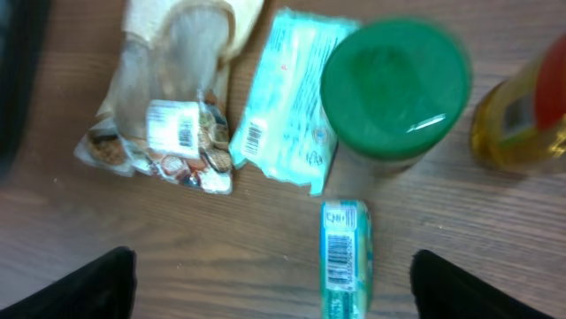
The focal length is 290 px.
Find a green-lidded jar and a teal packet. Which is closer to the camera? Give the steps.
Green-lidded jar: at (395, 82), depth ≈ 13.0 cm
Teal packet: at (284, 140), depth ≈ 20.6 cm
Comparison: 13.0 < 20.6
Closer to the camera: green-lidded jar
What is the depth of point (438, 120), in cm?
12.2
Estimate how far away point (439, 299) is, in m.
0.07
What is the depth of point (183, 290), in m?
0.24
